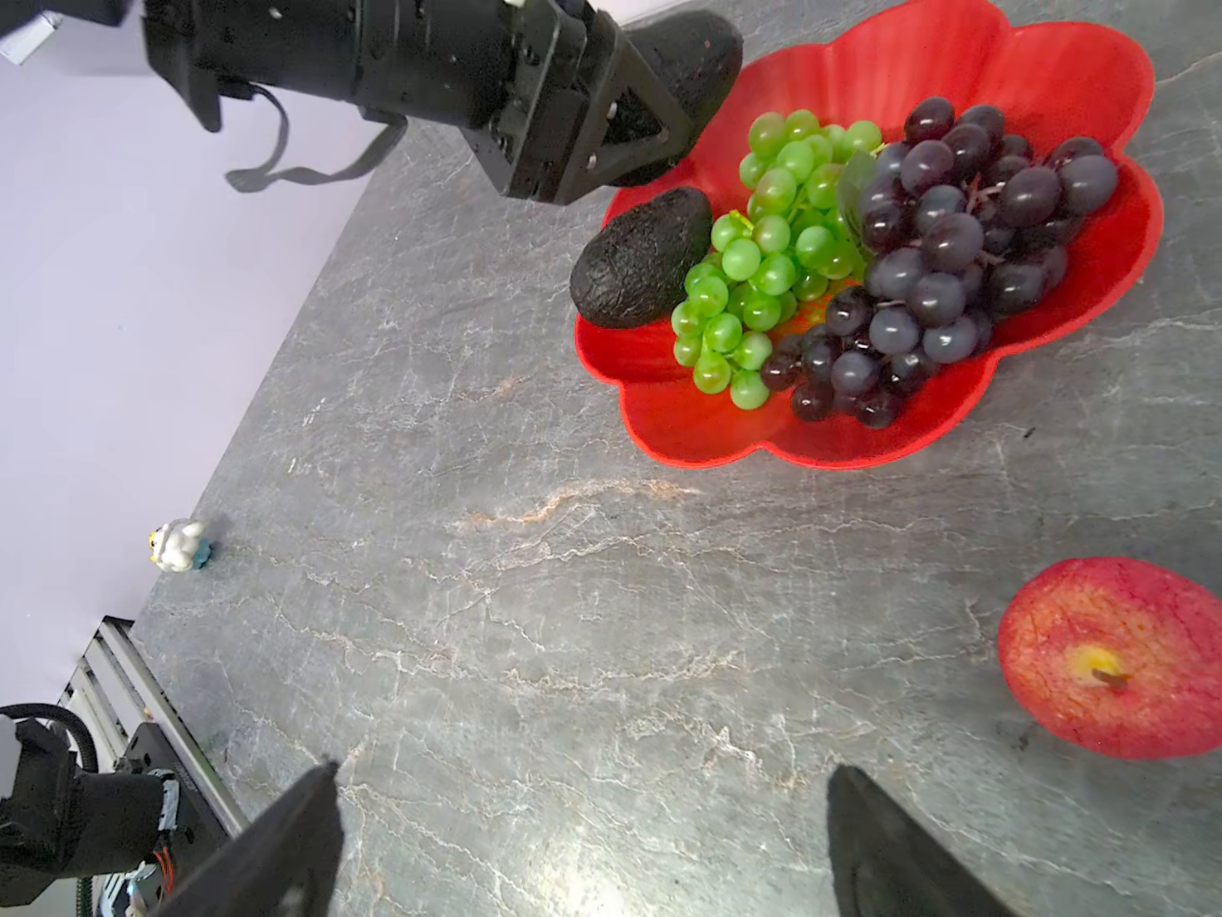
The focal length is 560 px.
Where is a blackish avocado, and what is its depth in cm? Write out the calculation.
Position in the image: (631, 267)
Endpoints: (587, 319), (707, 199)
Size in the image = √((707 − 587)² + (319 − 199)²) = 170 px
Actual size ≈ 8.9 cm
Depth = focal length × actual size ÷ size in the image = 560 × 8.9 ÷ 170 = 29.3 cm
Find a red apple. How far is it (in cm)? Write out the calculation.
Position in the image: (1129, 655)
Endpoints: (1094, 750), (1163, 569)
Size in the image = √((1163 − 1094)² + (750 − 569)²) = 194 px
Actual size ≈ 5.3 cm
Depth = focal length × actual size ÷ size in the image = 560 × 5.3 ÷ 194 = 15.3 cm
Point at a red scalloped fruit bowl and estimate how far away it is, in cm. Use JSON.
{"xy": [1068, 77], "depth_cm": 23.6}
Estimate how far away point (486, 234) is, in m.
0.522
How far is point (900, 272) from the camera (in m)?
0.207
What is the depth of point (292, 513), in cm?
52.2
